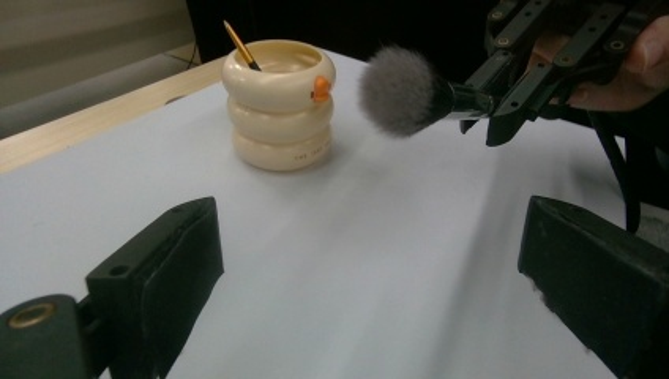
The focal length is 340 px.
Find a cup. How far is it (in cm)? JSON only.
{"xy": [280, 101], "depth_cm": 28.0}
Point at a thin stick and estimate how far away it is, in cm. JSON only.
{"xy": [242, 48], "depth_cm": 30.6}
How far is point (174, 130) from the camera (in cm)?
38.0
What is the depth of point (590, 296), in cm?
7.0
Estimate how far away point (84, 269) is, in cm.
24.3
